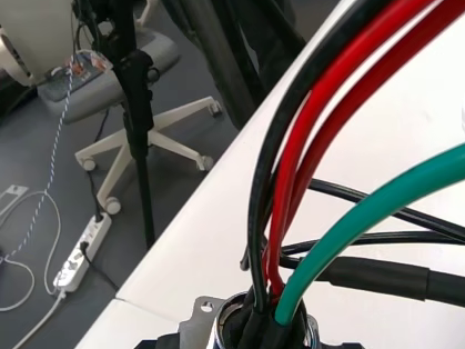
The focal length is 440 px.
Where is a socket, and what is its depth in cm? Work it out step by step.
Location: (74, 268)
Endpoints: (61, 290), (108, 214)
Size in pixels = √((108 - 61)² + (290 - 214)²) = 89 px
Physical size ≈ 31.5 cm
Depth = focal length · physical size / size in pixels = 440 · 31.5 / 89 = 155.7 cm
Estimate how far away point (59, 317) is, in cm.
133.2
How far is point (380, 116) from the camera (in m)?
0.44
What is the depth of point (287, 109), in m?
0.07
